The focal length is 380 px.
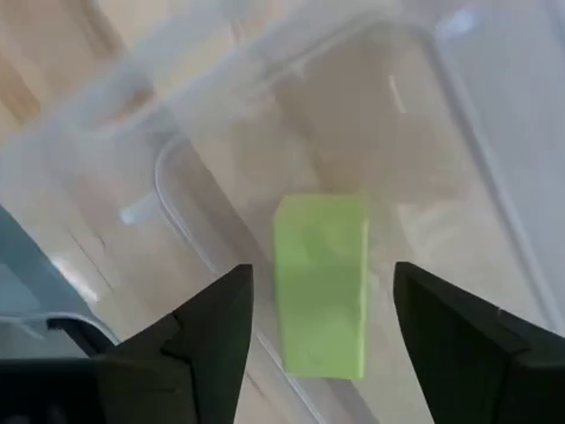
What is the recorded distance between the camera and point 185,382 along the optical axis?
0.055 metres

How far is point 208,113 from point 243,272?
0.236 ft

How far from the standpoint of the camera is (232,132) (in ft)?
0.479

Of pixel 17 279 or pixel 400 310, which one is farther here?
pixel 17 279

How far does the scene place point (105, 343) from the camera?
7.66 inches

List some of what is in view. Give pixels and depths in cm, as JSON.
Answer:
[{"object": "green block", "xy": [319, 289], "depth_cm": 12.7}]

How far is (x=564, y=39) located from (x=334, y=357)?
0.130 m

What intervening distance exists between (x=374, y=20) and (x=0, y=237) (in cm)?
18.6

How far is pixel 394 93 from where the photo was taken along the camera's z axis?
0.132m

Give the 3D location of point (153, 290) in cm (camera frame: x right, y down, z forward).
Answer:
(-6.0, 3.6, 17.8)

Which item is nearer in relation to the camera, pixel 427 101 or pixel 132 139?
pixel 427 101

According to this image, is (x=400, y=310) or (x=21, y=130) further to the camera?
(x=21, y=130)

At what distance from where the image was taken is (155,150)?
0.153 metres

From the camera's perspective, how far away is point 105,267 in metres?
0.178

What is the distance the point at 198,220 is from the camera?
16.2cm

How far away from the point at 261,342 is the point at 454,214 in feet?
0.341

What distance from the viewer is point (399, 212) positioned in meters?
0.148

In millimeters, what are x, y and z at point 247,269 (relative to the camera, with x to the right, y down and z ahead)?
(-9, 15, 100)
